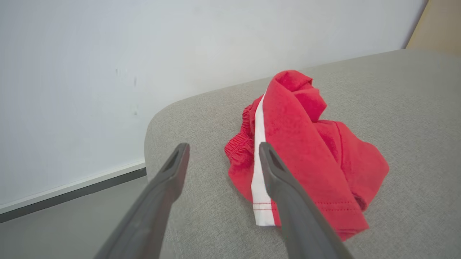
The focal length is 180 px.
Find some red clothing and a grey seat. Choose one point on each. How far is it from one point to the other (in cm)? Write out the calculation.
Red clothing: at (325, 166), depth: about 13.4 cm
Grey seat: at (391, 91), depth: about 30.5 cm
Gap across the image: about 24.3 cm
Depth gap = 30.5 - 13.4 = 17.1 cm
Distance = sqrt(gap across the image^2 + depth gap^2) = sqrt(24.3^2 + 17.1^2) = 29.7 cm
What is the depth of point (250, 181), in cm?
17.2
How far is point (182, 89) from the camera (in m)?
0.504
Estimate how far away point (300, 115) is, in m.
0.153
